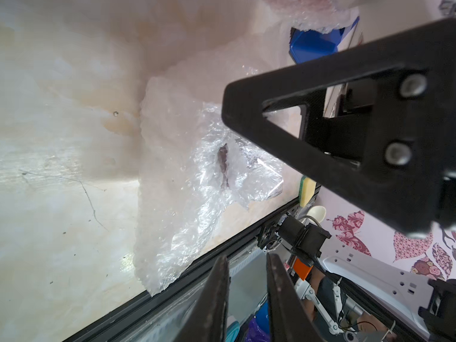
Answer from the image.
- which direction should the robot hand go, and how much, to face the bubble wrap @ (205, 169) straight on
A) left 3 centimeters, up 2 centimeters
B) left 3 centimeters, down 2 centimeters
C) right 3 centimeters, down 2 centimeters
D) right 3 centimeters, up 2 centimeters
- A
- How far must you still advance to be level with the bubble wrap @ (205, 169)?
A) 28 centimeters
B) 6 centimeters
C) 16 centimeters
D) 9 centimeters
- B
